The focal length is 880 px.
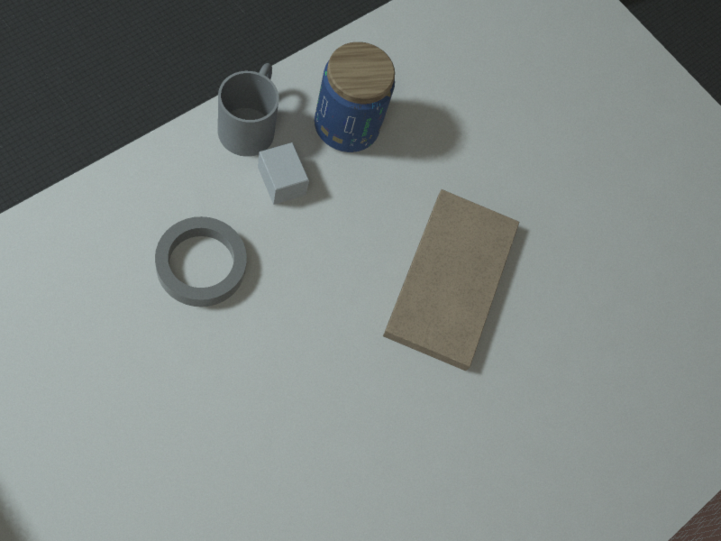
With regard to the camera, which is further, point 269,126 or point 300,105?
point 300,105

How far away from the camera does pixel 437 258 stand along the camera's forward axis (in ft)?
3.537

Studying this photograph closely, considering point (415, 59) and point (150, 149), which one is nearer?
point (150, 149)

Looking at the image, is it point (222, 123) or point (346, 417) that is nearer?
point (346, 417)

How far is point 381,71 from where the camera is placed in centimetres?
104.2

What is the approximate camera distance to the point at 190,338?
1013 mm

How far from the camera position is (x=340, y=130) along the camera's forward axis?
1089 millimetres

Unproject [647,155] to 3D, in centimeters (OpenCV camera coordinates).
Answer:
(39.6, -15.8, 121.2)

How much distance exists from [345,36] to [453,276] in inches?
14.97

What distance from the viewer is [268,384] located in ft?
3.302

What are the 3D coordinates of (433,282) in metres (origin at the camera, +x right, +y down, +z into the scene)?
(0.089, 0.015, 1.065)

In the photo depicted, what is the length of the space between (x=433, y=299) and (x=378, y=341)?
0.083 meters

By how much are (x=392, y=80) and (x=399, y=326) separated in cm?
29.1

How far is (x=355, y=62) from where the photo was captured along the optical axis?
40.99 inches

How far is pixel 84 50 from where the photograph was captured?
7.005 feet

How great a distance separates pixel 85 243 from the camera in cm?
103.6

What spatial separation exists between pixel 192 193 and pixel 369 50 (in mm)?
277
